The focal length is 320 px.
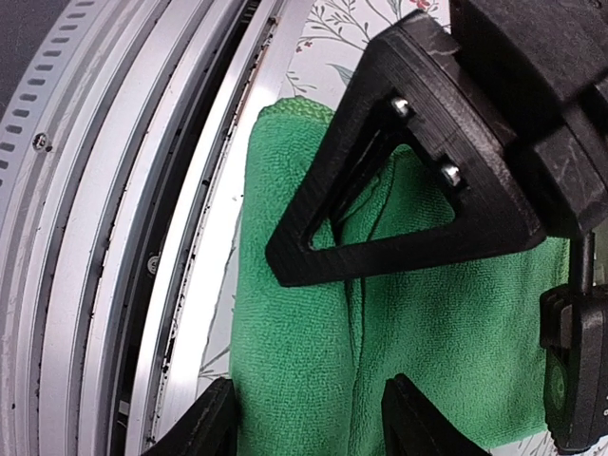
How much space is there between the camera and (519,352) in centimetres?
12.5

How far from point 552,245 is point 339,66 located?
14.6cm

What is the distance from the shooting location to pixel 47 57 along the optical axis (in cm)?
14.3

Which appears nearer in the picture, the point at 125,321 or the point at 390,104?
the point at 390,104

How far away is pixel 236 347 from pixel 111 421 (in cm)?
10.6

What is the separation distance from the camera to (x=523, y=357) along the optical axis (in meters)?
0.125

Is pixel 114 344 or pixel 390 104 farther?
pixel 114 344

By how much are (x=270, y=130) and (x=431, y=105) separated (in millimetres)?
60

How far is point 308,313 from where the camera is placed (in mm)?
99

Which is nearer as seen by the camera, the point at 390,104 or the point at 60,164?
the point at 390,104

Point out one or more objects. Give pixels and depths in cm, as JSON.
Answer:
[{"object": "ribbed aluminium rail", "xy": [105, 238], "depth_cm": 13.5}]

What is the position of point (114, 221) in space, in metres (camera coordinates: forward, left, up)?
(0.137, 0.091, 0.002)

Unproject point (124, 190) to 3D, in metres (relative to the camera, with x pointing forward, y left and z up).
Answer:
(0.139, 0.087, 0.017)

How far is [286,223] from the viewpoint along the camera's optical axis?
98 mm

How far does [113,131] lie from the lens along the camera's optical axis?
142 mm

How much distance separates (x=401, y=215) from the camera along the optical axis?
12.7 centimetres

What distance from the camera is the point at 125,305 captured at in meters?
0.137

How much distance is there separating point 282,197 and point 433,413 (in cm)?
7.8
